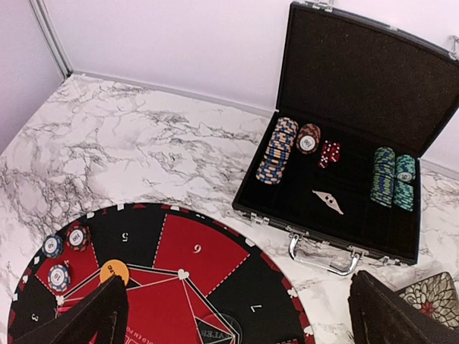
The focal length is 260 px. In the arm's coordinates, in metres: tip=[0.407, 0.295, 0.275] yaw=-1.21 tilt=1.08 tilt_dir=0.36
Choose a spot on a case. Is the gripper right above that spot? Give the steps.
Case: at (365, 79)
Where the gripper would land: (238, 315)
Offset right in the picture: about 0.201 m
Offset up in the picture: about 0.297 m
Picture right, in the arm's axes = (cos(yaw), sin(yaw)) = (cos(-1.21), sin(-1.21)) = (0.353, -0.936)
Picture up, in the arm's axes = (-sin(yaw), cos(yaw)) = (0.936, 0.353)
Move = offset right * picture right + offset up * picture up = 0.201 * (0.353, -0.936) + 0.297 * (0.936, 0.353) = (0.349, -0.083) m
Goal = tip + move = (0.407, 0.295) + (0.349, -0.083) = (0.756, 0.212) m
Distance to move = sqrt(0.349^2 + (-0.083)^2) = 0.359 m
Lined up (within 0.02 m)? 0.359 >= 0.02, so no
